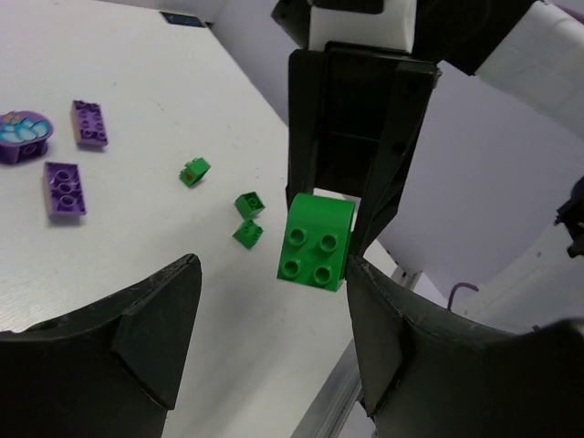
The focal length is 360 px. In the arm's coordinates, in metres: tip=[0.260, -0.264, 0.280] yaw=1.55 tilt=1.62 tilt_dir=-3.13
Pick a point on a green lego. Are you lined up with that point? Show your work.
Green lego: at (317, 237)
Going straight down, the gripper lands at: (92, 409)
Error right in the picture: about 0.027 m
Error up in the picture: about 0.028 m
Picture right, in the arm's axes = (cos(yaw), sin(yaw)) = (cos(1.55), sin(1.55)) = (0.021, 1.000)
Picture up, in the arm's axes = (-sin(yaw), cos(yaw)) = (-1.000, 0.021)
Move = error right * picture right + error up * picture up = 0.027 * (0.021, 1.000) + 0.028 * (-1.000, 0.021) = (-0.027, 0.028) m
Target = tip + move = (0.260, -0.264) + (-0.027, 0.028) = (0.233, -0.236) m
Distance to move = sqrt((-0.027)^2 + 0.028^2) = 0.039 m
Lined up (within 0.02 m)? 0.039 >= 0.02, so no
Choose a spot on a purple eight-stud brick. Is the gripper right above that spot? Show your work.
Purple eight-stud brick: at (66, 201)
Going straight down, the gripper lands at: (92, 409)
Error right in the picture: about -0.098 m
Error up in the picture: about 0.179 m
Picture right, in the arm's axes = (cos(yaw), sin(yaw)) = (cos(1.55), sin(1.55)) = (0.021, 1.000)
Picture up, in the arm's axes = (-sin(yaw), cos(yaw)) = (-1.000, 0.021)
Move = error right * picture right + error up * picture up = -0.098 * (0.021, 1.000) + 0.179 * (-1.000, 0.021) = (-0.181, -0.094) m
Target = tip + move = (0.260, -0.264) + (-0.181, -0.094) = (0.079, -0.358) m
Distance to move = sqrt((-0.181)^2 + (-0.094)^2) = 0.204 m
Lined up (within 0.02 m)? 0.204 >= 0.02, so no
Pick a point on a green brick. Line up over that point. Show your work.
Green brick: at (248, 204)
Going straight down, the gripper lands at: (92, 409)
Error right in the picture: about 0.113 m
Error up in the picture: about 0.295 m
Picture right, in the arm's axes = (cos(yaw), sin(yaw)) = (cos(1.55), sin(1.55)) = (0.021, 1.000)
Picture up, in the arm's axes = (-sin(yaw), cos(yaw)) = (-1.000, 0.021)
Move = error right * picture right + error up * picture up = 0.113 * (0.021, 1.000) + 0.295 * (-1.000, 0.021) = (-0.293, 0.119) m
Target = tip + move = (0.260, -0.264) + (-0.293, 0.119) = (-0.033, -0.145) m
Distance to move = sqrt((-0.293)^2 + 0.119^2) = 0.316 m
Lined up to begin with (within 0.02 m)? 0.316 >= 0.02, so no
